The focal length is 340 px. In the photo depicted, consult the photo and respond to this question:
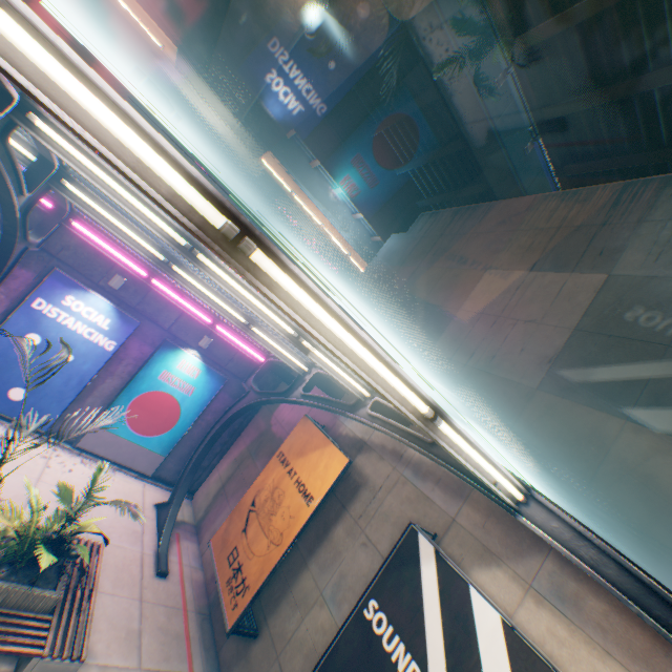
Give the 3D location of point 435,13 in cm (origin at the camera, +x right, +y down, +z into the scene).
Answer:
(274, -890, 927)

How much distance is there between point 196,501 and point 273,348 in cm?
777

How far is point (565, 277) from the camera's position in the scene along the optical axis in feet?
25.7

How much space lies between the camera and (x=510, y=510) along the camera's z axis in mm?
4367

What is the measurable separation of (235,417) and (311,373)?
12.1 ft

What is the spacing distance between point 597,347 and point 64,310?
13.6 meters

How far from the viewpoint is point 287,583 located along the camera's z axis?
25.9 ft

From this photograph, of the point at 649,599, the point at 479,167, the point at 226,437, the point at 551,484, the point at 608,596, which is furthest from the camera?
the point at 226,437

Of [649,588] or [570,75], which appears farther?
[570,75]

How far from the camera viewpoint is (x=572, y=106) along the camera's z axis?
800 cm

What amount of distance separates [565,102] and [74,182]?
433 inches

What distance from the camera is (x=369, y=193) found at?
45.2 ft

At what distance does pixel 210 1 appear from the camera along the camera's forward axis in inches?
366

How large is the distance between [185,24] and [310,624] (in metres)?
17.0

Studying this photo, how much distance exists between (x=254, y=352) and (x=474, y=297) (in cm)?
751

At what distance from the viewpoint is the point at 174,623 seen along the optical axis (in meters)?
7.93

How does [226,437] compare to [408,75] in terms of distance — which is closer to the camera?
[408,75]

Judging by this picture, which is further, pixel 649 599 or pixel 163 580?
pixel 163 580

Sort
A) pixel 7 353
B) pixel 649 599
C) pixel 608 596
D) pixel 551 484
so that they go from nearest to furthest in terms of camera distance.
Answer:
pixel 649 599 → pixel 608 596 → pixel 551 484 → pixel 7 353

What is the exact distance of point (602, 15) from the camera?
21.9ft

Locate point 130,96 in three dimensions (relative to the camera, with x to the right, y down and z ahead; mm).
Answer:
(-15779, -18443, 25828)

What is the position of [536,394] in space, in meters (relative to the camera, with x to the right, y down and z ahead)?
(3.97, 1.16, 6.67)

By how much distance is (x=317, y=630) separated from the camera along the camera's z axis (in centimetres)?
675
